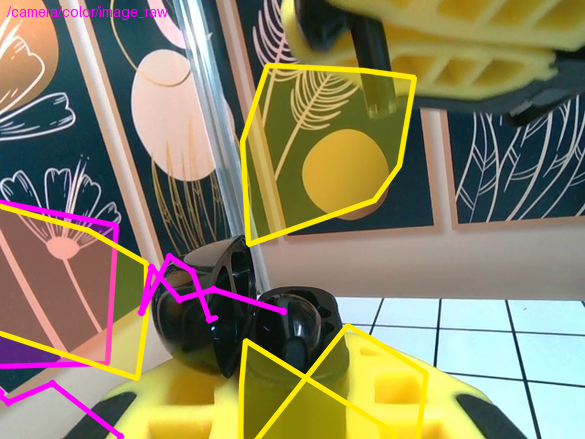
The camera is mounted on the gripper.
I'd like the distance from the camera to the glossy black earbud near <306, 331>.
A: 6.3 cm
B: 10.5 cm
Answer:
A
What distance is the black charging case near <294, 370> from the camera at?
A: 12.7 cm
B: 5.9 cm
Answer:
B
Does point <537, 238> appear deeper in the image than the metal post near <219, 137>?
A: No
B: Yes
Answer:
A
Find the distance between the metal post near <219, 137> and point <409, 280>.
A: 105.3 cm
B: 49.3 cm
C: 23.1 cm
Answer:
B
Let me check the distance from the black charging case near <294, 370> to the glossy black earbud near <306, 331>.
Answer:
0.7 cm
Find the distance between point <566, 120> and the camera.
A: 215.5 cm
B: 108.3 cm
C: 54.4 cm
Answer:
C
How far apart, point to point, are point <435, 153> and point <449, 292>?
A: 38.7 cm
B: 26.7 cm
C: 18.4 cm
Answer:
B
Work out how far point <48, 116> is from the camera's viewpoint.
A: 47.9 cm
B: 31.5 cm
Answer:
A
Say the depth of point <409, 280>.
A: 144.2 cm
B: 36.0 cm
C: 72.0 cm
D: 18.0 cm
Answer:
C
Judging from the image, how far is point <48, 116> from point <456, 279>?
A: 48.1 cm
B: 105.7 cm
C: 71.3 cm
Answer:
C
